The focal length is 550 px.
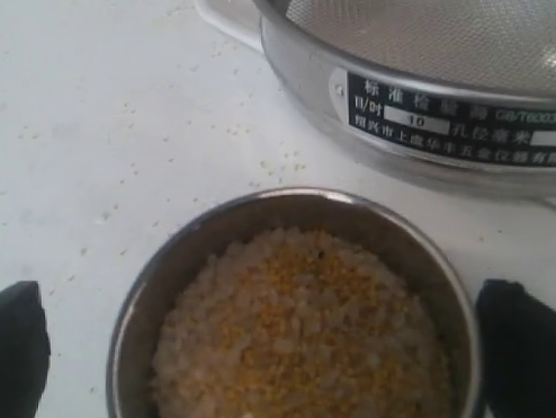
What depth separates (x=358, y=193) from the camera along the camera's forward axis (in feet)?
0.727

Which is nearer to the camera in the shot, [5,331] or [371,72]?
[5,331]

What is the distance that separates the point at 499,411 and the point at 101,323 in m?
0.135

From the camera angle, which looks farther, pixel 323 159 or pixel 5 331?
pixel 323 159

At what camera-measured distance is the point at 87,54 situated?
0.298 meters

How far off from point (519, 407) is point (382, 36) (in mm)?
192

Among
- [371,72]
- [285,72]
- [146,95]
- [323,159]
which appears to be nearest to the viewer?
[371,72]

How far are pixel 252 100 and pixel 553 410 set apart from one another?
19.3cm

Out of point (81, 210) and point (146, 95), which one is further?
point (146, 95)

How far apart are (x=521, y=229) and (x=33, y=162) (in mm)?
207

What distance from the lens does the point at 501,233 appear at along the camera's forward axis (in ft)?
0.661

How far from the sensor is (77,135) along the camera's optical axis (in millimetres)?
258

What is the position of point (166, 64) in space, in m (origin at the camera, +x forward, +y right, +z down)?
(0.283, -0.058, -0.075)

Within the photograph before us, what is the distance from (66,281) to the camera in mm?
211

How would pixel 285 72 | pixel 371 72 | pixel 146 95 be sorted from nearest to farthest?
1. pixel 371 72
2. pixel 285 72
3. pixel 146 95

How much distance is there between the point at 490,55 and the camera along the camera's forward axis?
0.243m

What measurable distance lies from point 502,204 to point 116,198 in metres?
0.152

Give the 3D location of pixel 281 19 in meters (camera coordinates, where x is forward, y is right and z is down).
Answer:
(0.180, 0.001, -0.063)

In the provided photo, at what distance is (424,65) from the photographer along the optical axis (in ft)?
0.798

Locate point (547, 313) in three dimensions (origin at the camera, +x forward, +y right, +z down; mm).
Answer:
(102, 47, 18)

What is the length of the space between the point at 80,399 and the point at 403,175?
0.468 feet

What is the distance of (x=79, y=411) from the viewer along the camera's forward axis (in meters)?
0.183

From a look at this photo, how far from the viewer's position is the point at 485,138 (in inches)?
6.41
